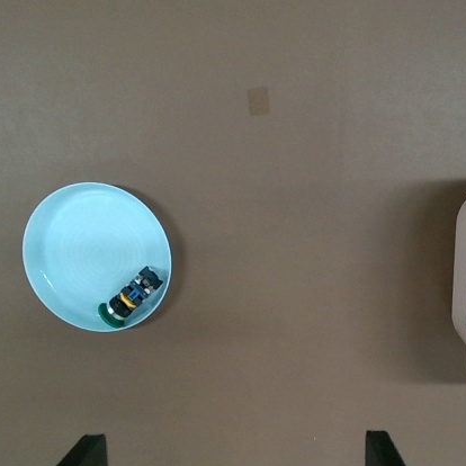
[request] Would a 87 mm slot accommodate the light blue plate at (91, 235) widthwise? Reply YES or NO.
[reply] NO.
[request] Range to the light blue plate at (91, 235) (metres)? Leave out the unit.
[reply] 0.540
